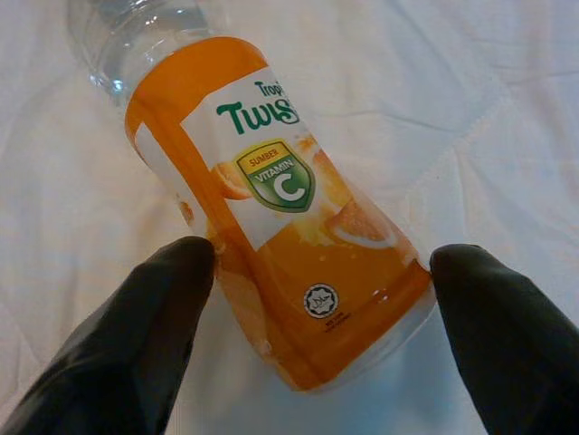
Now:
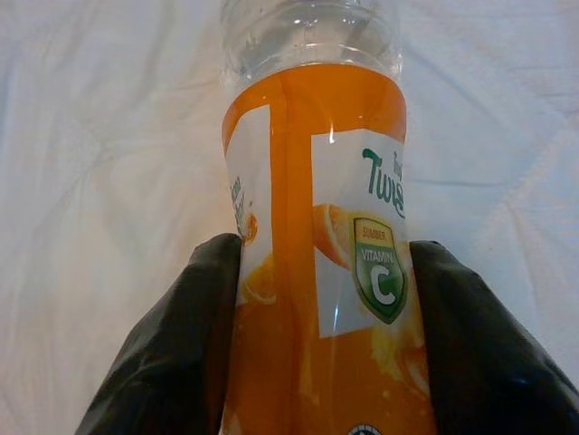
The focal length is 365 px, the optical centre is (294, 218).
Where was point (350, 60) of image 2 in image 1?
moved
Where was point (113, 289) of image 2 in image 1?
[86, 180]
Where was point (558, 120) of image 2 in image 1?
[502, 87]
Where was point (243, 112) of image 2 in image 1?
moved
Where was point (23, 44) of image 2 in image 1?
out of view
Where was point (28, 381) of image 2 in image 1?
out of view
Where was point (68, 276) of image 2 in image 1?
[36, 164]
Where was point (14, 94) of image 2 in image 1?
out of view
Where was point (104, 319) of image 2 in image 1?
[74, 208]
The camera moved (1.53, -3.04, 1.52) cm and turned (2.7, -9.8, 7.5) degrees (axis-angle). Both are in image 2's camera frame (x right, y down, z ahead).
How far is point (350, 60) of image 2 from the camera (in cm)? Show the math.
In image 1: it moved, so can't triangulate
Depth by eye ≈ 8.8 cm
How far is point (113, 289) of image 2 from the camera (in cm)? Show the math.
In image 1: (86, 180)
Lens distortion: small
Corrected for the turn = (86, 180) rotated by (-2.7, 9.8, -7.5) degrees = (160, 221)
Shift in y = 221 - 289 = -68 px
Pixels from centre = 221 - 218 = 3 px
Depth = (focal length · move down - pixels from centre · move ahead) / shift = (365 · (-3.04) - 3 · 1.52) / (-68) = (-1109.6 - 4.56) / (-68) = -1114.16 / (-68) = 16.4 cm
